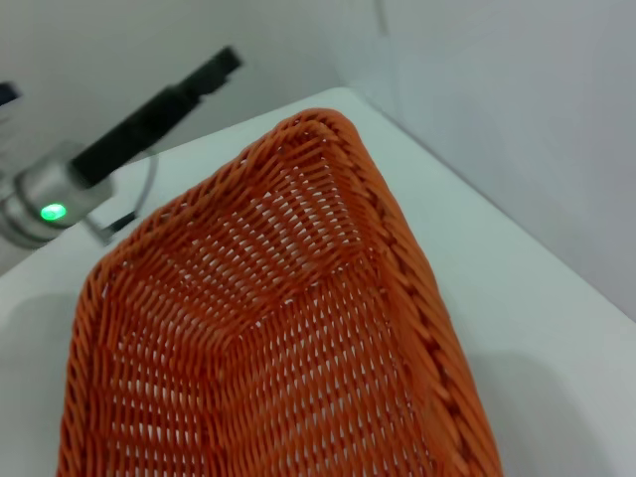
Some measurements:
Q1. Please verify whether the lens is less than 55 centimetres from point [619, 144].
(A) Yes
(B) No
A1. A

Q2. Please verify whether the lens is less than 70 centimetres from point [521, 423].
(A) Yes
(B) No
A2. A

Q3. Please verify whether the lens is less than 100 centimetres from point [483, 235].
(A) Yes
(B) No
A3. A

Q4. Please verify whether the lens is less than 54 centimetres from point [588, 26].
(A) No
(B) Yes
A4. B

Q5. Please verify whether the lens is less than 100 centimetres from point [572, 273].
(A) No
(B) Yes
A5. B

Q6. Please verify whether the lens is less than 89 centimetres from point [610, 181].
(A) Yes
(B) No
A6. A

